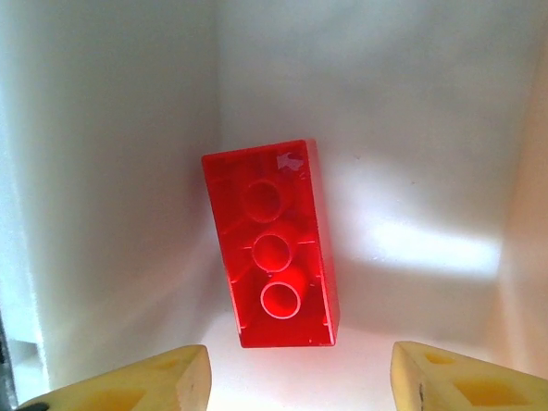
What distance separates the red studded plastic brick at (266, 189) from the camera (cm)? approximately 11 centimeters
Along the hand's up/down axis, how far is the red studded plastic brick at (266, 189) from the gripper's pointing line (cm)? 3 centimeters up
How far do the fingertips need to slide left or right to match up with the red studded plastic brick at (266, 189) (cm)? 1 centimeter left
